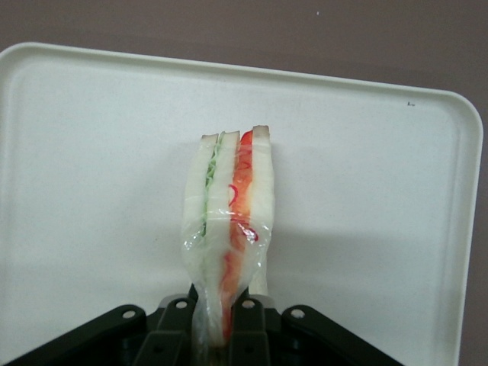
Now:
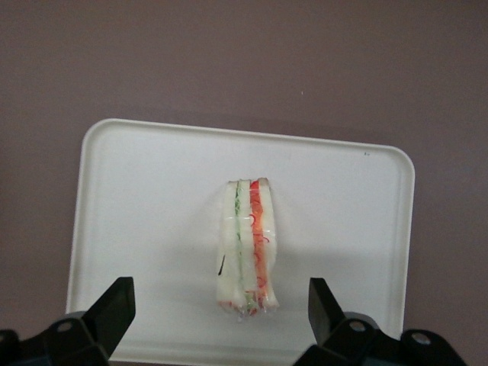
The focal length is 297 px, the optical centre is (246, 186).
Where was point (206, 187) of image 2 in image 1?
[174, 149]
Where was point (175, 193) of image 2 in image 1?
[129, 157]
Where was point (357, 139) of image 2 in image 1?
[398, 82]
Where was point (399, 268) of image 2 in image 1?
[455, 270]
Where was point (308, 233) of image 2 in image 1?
[323, 218]
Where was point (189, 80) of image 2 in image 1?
out of view
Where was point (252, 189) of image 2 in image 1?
[239, 146]
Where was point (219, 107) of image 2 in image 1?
[194, 30]
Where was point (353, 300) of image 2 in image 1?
[386, 315]
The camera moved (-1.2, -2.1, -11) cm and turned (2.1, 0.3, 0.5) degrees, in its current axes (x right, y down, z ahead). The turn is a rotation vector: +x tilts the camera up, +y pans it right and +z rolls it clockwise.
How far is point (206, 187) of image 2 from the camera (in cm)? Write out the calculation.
In image 1: (174, 149)
Lens distortion: small
Corrected for the turn = (174, 149) rotated by (-2.1, -0.3, -0.5) degrees = (172, 161)
Disparity in x = 172 - 206 = -34 px
Pixels from centre = 172 - 246 = -74 px
Depth = (focal length * move right - pixels from centre * move ahead) / disparity = (297 * (-1.2) - (-74) * (-11)) / (-34) = (-356.4 - 814) / (-34) = -1170.4 / (-34) = 34.4 cm
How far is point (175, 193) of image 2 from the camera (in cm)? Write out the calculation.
In image 1: (129, 157)
Lens distortion: small
Corrected for the turn = (129, 157) rotated by (-2.1, -0.3, -0.5) degrees = (127, 169)
Disparity in x = 127 - 175 = -48 px
Pixels from centre = 127 - 246 = -119 px
Depth = (focal length * move right - pixels from centre * move ahead) / disparity = (297 * (-1.2) - (-119) * (-11)) / (-48) = (-356.4 - 1309) / (-48) = -1665.4 / (-48) = 34.7 cm
